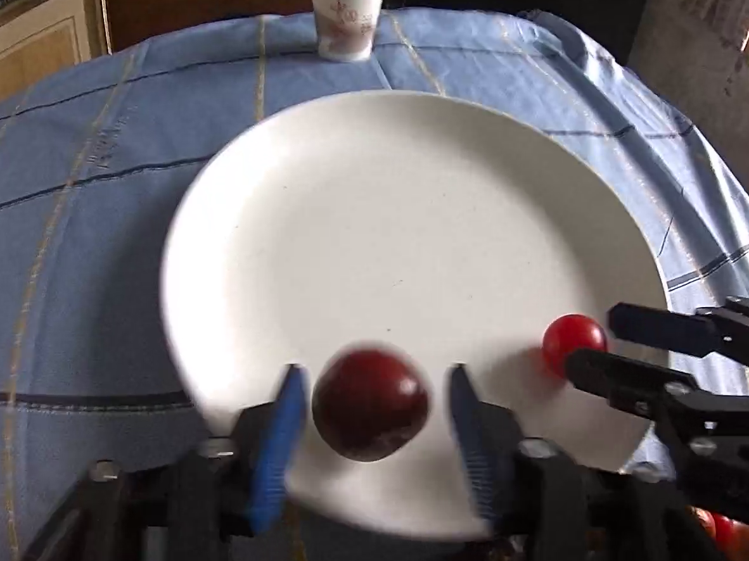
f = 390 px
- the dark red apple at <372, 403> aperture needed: 3.6 cm
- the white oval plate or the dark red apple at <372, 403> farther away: The white oval plate
